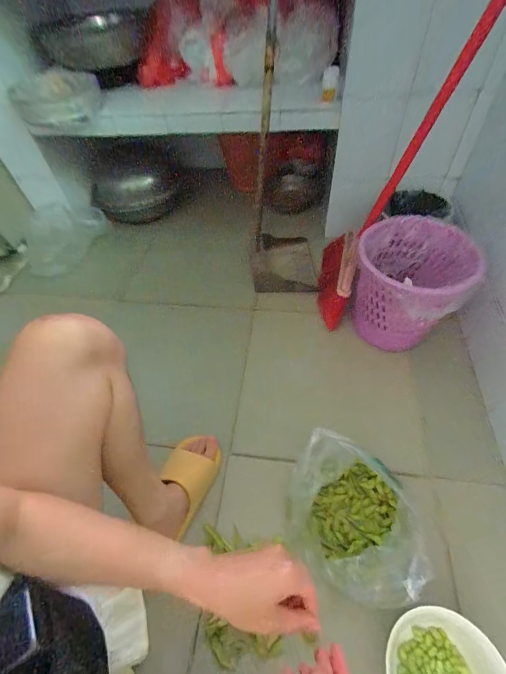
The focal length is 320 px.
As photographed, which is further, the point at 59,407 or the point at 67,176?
the point at 67,176

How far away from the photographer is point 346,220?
1046 millimetres

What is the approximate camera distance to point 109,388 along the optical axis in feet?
1.24

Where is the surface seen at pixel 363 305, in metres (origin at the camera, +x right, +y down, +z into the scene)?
(0.253, -0.073, 0.734)

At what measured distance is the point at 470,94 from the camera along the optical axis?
0.73m

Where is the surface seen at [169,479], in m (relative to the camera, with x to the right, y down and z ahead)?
(-0.148, 0.254, 0.572)

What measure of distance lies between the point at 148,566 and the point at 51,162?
1.14m

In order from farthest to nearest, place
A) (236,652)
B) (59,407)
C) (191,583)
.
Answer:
1. (236,652)
2. (59,407)
3. (191,583)

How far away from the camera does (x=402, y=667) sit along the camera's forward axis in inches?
17.83

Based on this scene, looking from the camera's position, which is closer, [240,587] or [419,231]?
[240,587]

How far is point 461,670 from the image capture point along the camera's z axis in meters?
0.44

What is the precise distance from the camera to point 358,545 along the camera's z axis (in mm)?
541

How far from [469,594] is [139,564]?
542 millimetres

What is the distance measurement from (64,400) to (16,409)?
4.6cm

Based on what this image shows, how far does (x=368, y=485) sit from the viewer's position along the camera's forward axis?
1.926 ft

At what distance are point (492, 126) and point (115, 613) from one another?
1.17 metres

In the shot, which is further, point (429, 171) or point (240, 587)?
point (429, 171)

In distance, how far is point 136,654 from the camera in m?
0.37

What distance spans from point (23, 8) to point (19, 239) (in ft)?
2.11

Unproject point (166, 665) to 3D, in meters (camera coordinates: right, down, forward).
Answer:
(-0.127, 0.481, 0.471)

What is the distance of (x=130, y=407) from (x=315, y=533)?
0.37 m

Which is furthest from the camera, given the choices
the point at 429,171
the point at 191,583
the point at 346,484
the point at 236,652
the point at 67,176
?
the point at 67,176

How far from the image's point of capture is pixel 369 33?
0.68 meters
